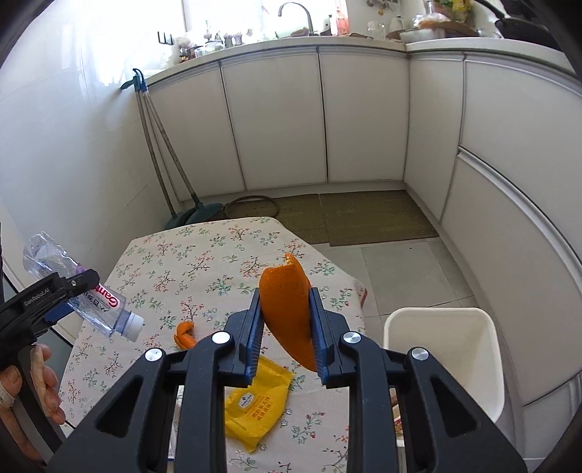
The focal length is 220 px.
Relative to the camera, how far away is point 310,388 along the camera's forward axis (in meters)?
0.26

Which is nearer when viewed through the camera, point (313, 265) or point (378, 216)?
point (313, 265)

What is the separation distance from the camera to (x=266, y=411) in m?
0.23

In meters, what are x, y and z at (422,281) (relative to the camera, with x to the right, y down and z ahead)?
(0.462, 0.138, 0.655)

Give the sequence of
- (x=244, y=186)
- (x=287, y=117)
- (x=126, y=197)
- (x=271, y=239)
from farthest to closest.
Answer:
(x=244, y=186), (x=287, y=117), (x=126, y=197), (x=271, y=239)

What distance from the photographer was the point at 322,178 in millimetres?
1045

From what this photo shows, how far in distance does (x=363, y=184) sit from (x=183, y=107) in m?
0.95

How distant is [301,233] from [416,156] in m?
0.63

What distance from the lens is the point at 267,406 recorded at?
0.23 meters

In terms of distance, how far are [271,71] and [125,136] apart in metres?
0.65

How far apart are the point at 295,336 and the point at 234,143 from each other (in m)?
0.99

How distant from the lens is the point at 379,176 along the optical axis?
1.02m

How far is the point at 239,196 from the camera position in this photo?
1.12 m

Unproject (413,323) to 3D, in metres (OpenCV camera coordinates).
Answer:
(0.216, 0.141, 0.322)

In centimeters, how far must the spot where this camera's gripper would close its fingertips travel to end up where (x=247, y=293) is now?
28.4

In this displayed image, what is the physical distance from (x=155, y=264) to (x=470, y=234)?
35.57 inches

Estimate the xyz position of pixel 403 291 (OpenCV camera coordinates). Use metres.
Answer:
(0.377, 0.165, 0.641)

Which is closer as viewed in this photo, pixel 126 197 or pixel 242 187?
pixel 126 197

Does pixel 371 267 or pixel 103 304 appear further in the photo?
pixel 371 267

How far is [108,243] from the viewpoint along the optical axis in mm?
614

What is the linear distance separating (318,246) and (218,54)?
0.90 meters

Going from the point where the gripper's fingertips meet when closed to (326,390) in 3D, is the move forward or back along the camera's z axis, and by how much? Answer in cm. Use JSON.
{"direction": "forward", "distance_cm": 12.0}

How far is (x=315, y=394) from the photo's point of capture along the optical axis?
0.811 ft

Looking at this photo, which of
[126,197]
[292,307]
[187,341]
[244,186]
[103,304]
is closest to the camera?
[292,307]

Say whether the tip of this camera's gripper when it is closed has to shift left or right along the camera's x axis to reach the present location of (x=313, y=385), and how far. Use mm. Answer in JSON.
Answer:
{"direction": "right", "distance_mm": 36}

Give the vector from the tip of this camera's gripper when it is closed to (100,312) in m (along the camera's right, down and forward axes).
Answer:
(-0.183, 0.034, 0.026)

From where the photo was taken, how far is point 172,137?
0.89m
